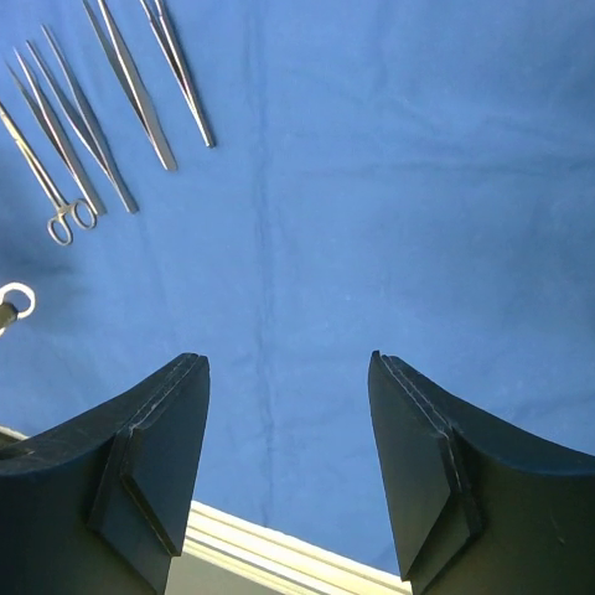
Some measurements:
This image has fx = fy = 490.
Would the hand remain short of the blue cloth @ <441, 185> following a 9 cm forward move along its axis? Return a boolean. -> true
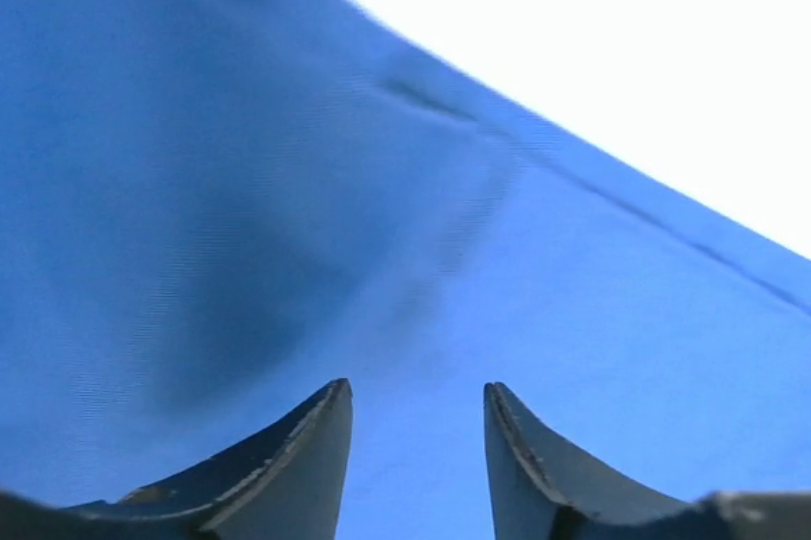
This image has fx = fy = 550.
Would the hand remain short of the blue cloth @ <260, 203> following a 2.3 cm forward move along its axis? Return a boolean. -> true
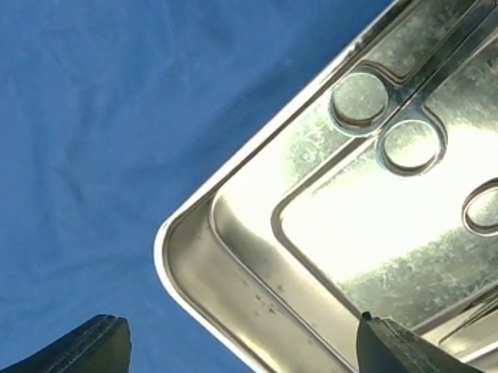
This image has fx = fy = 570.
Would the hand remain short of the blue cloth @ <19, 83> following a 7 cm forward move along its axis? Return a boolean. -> true
